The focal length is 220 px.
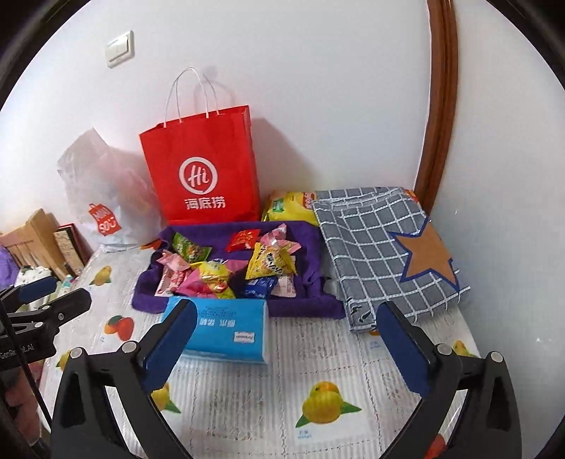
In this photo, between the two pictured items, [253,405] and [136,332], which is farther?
[136,332]

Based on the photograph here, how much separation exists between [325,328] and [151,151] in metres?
0.464

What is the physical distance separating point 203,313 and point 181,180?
28.3cm

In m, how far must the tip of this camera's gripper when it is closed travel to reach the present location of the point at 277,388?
0.204

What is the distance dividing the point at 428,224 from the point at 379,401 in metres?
0.382

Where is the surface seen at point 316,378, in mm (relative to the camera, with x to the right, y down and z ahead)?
(41, 192, 257)

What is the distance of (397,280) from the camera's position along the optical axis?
0.352 m

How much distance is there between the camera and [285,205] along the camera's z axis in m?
0.499

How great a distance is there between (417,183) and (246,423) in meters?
0.693

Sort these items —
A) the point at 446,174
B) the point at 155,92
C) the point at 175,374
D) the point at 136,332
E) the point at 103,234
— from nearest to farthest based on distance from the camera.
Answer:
the point at 175,374 → the point at 136,332 → the point at 155,92 → the point at 103,234 → the point at 446,174

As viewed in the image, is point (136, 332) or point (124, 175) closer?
point (136, 332)

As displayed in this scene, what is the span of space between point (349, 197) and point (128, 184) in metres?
0.525

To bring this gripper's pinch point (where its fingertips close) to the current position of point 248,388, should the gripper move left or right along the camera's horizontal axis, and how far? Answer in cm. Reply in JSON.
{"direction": "left", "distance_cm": 5.4}

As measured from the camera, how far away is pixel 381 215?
46.3 centimetres

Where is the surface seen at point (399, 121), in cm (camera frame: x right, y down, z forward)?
(29.3, -30.7, 44.9)

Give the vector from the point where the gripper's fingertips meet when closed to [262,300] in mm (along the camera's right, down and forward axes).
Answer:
(-36, 48, 168)

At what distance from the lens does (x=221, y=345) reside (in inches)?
9.56

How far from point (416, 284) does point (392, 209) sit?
19.0 centimetres

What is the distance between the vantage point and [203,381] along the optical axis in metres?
0.249

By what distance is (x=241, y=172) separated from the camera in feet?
1.312

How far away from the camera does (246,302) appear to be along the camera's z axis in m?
0.291

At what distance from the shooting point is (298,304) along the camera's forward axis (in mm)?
318

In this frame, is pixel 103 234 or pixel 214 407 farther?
pixel 103 234

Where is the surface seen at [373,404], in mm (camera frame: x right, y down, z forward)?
(118, 223, 215)

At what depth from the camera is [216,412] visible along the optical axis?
213 mm

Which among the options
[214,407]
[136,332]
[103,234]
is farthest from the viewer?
[103,234]

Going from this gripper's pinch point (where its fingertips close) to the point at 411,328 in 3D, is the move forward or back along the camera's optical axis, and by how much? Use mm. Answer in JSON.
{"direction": "back", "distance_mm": 52}
